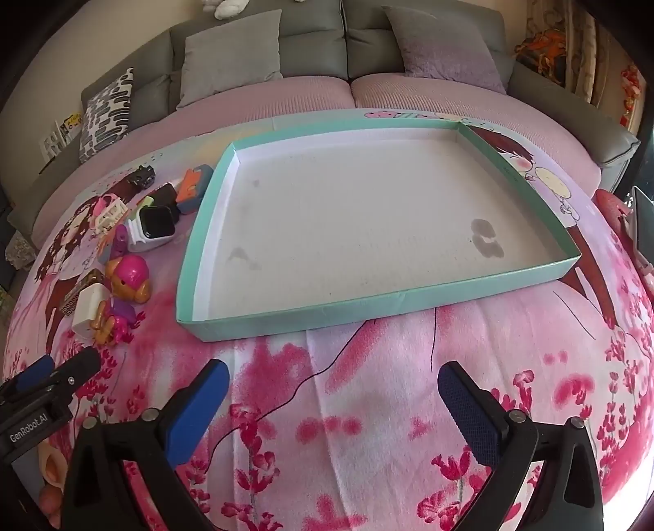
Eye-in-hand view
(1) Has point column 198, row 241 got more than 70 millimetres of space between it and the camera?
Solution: yep
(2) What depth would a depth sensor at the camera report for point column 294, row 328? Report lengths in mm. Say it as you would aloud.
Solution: one hundred thirty-eight millimetres
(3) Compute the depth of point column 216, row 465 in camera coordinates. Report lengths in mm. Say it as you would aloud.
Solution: ninety-nine millimetres
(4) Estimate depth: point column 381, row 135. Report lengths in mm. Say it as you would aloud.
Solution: two hundred fifty-seven millimetres
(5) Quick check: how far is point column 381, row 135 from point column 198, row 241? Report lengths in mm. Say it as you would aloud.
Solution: two hundred thirty-six millimetres
